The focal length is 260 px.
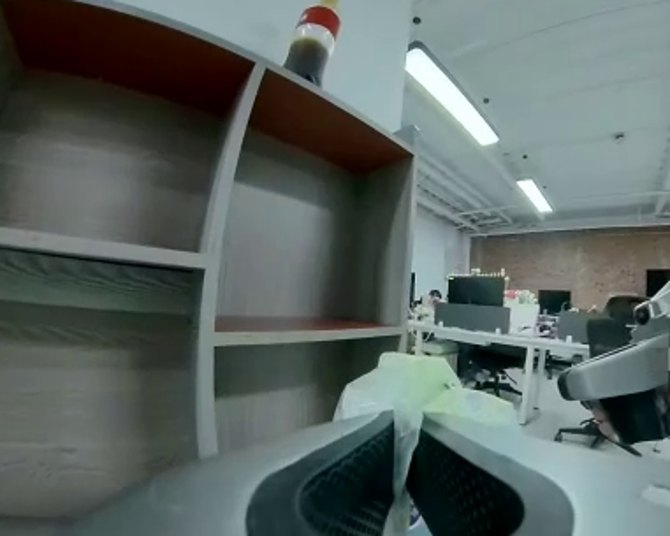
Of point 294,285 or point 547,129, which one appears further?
point 547,129

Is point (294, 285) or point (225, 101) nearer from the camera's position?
point (225, 101)

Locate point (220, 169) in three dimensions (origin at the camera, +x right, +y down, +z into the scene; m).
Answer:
(-0.108, -0.091, 0.243)

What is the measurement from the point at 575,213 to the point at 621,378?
16.439ft

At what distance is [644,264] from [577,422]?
3.213 meters

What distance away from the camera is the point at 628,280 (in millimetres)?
2552

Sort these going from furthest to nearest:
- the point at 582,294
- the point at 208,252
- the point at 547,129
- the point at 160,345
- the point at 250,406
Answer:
the point at 582,294
the point at 547,129
the point at 250,406
the point at 160,345
the point at 208,252

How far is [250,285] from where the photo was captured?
37.7cm

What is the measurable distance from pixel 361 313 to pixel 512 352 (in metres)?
2.534

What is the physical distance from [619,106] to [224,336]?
10.345ft

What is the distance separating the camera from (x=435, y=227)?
4.452 meters

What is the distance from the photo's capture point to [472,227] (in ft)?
14.869

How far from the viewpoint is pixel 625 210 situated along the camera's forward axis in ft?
8.644

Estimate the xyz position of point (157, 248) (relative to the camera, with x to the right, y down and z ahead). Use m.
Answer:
(-0.145, -0.017, 0.207)

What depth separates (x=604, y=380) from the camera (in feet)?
0.387

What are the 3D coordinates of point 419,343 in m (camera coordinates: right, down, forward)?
(0.877, 0.811, 2.641)

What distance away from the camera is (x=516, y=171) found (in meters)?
2.944

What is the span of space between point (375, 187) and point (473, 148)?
3.069 m

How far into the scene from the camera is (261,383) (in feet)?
1.250

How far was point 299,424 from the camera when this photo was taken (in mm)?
408

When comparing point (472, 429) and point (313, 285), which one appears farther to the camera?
point (313, 285)

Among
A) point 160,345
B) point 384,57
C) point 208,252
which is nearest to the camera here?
point 208,252

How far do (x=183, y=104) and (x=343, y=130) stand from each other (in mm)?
220
